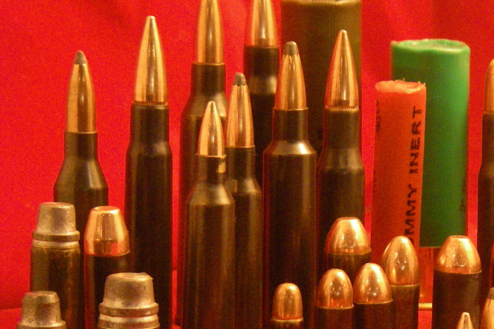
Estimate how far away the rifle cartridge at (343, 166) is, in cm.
58.5
